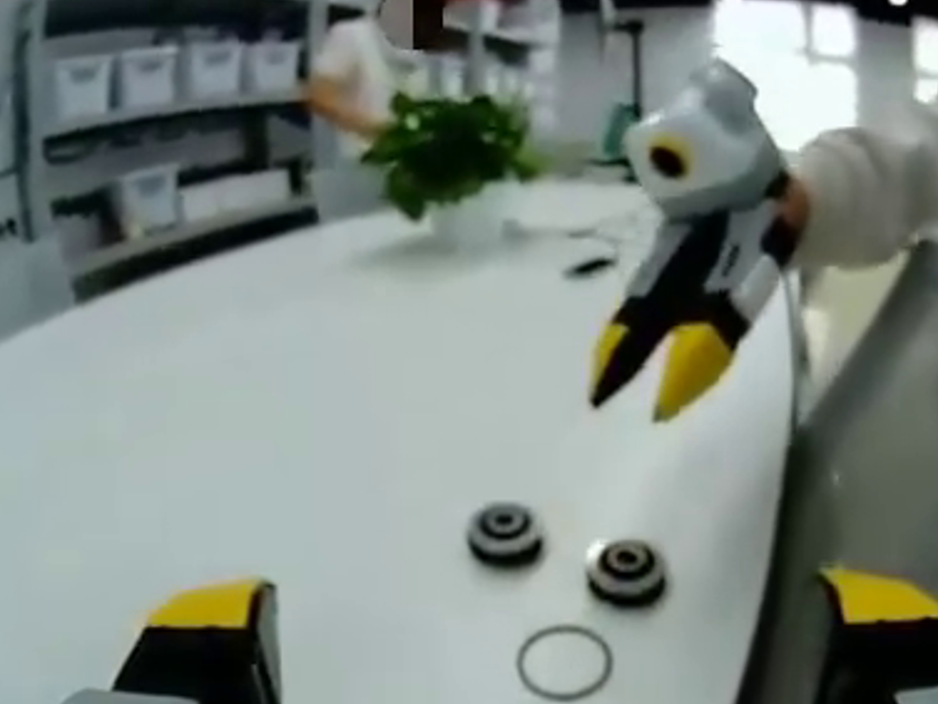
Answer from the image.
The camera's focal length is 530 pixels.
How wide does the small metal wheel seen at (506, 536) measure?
Approximately 4.0 cm
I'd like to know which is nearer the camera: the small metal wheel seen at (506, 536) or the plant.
The small metal wheel
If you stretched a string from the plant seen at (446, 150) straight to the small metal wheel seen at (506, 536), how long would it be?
Approximately 75.6 cm
